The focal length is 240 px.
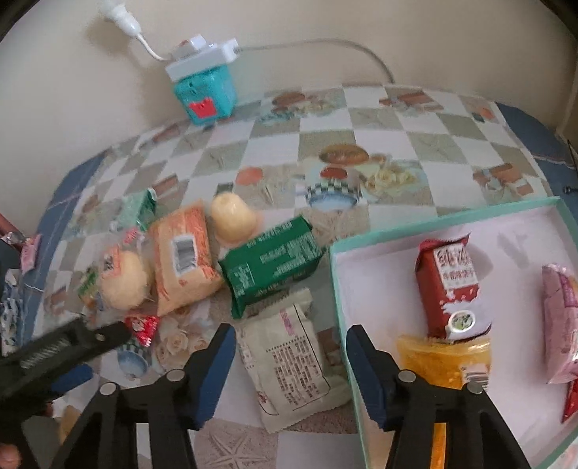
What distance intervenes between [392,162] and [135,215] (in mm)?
284

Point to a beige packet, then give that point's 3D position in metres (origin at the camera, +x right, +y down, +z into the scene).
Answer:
[290,365], at (0.001, 0.080, 0.134)

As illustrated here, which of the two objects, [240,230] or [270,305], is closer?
[270,305]

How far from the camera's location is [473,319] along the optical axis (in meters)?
0.11

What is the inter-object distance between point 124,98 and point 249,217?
1.439 feet

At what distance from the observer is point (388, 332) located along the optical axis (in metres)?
0.15

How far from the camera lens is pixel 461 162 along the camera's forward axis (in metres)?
0.22

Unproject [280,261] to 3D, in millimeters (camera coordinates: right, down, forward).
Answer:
(-6, 19, 168)

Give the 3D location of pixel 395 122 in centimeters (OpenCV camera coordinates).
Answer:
(13.7, -15.1, 27.4)

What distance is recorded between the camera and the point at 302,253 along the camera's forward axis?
16.7 cm

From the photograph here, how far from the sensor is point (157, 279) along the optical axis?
0.587 feet

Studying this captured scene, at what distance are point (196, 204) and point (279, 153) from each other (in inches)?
4.32

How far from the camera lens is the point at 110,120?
39.9 cm

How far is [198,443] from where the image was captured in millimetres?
123

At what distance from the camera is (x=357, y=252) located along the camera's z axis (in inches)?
6.77

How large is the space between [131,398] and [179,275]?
0.406ft

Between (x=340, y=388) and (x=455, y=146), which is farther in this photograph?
(x=455, y=146)

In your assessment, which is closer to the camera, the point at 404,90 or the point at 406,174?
the point at 406,174
